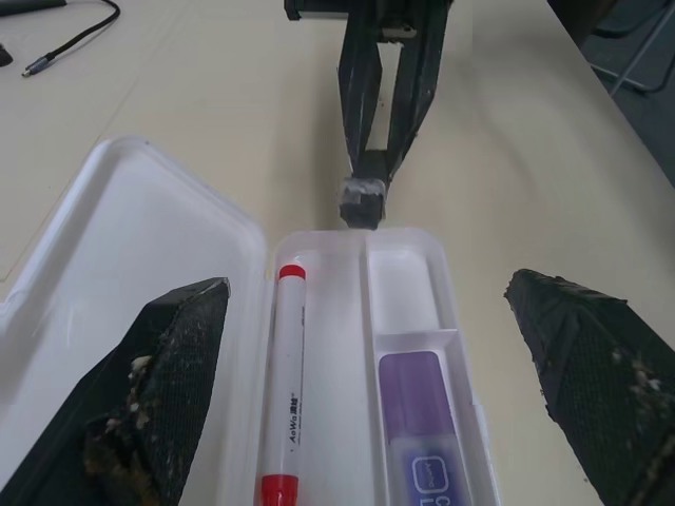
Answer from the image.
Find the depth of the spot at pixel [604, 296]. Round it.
Roughly 8 cm from the viewpoint.
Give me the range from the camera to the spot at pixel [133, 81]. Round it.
Estimated at 36 cm.
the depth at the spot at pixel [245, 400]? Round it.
Its depth is about 17 cm.
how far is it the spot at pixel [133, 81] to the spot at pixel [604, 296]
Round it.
Approximately 40 cm.
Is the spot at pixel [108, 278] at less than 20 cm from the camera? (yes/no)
Yes
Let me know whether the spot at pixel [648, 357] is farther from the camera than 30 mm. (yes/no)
Yes
